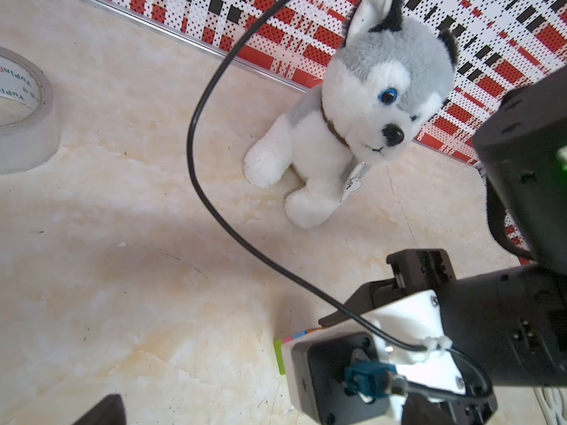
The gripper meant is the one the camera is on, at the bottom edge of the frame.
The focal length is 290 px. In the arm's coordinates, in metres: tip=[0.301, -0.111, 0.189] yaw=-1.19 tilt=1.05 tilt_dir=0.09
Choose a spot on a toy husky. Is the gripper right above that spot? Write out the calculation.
Toy husky: at (358, 117)
Going straight down, the gripper lands at: (166, 415)
Error right in the picture ≈ 0.109 m
Error up in the picture ≈ 0.224 m
Picture right, in the arm's axes = (cos(yaw), sin(yaw)) = (cos(-1.19), sin(-1.19)) = (0.372, -0.928)
Picture up, in the arm's axes = (-sin(yaw), cos(yaw)) = (0.928, 0.372)
Move = error right * picture right + error up * picture up = 0.109 * (0.372, -0.928) + 0.224 * (0.928, 0.372) = (0.248, -0.018) m
Target = tip + move = (0.301, -0.111) + (0.248, -0.018) = (0.549, -0.129) m
Length of the move = sqrt(0.248^2 + (-0.018)^2) = 0.249 m
Lined up (within 0.02 m)? 0.249 >= 0.02, so no
